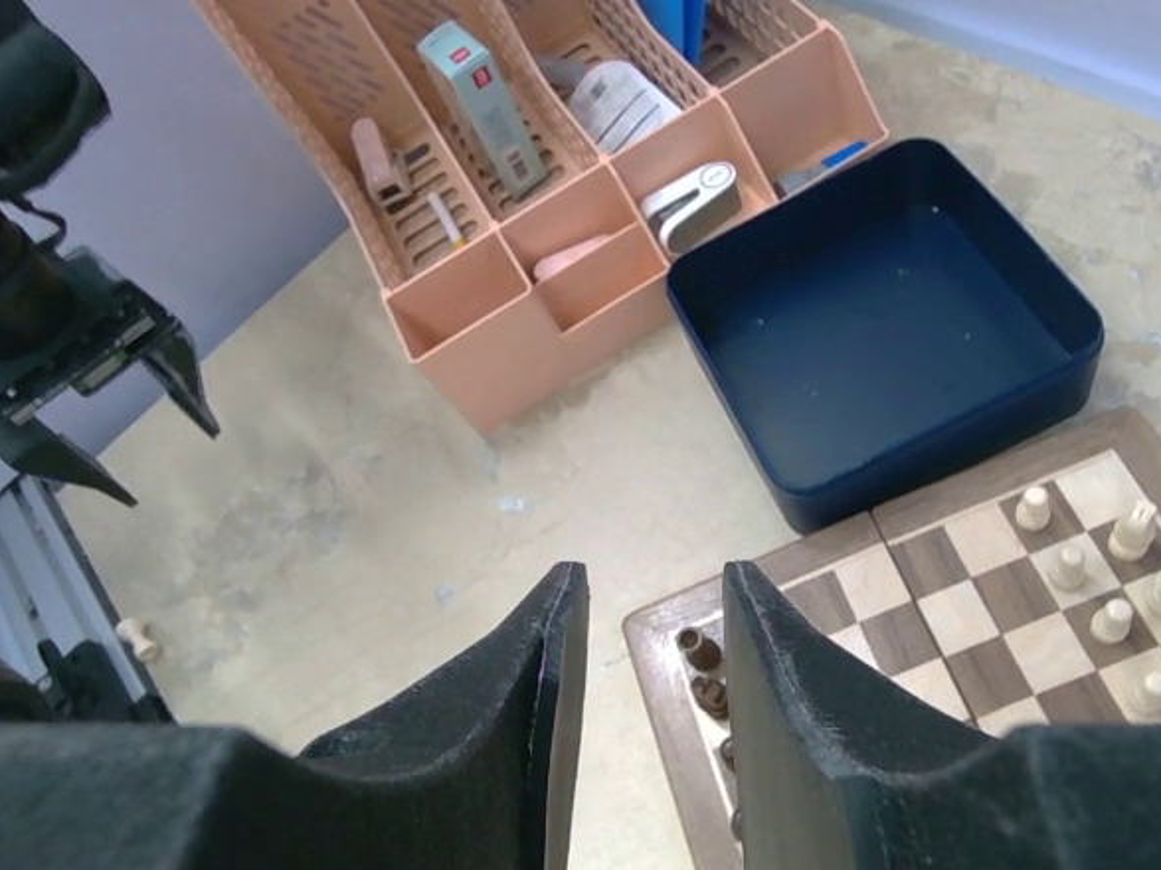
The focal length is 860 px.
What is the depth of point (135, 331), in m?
0.437
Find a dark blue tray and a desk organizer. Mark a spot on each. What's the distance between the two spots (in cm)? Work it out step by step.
Dark blue tray: pixel (894, 331), depth: about 52.0 cm
Desk organizer: pixel (503, 337), depth: about 51.6 cm
Gap across the image: about 23.6 cm
Depth gap = 52.0 - 51.6 = 0.4 cm
Straight-line distance = sqrt(gap across the image^2 + depth gap^2) = sqrt(23.6^2 + 0.4^2) = 23.6 cm
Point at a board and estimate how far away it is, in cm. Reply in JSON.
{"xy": [910, 582], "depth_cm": 42.5}
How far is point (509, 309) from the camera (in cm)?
50.2
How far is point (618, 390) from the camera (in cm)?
56.2
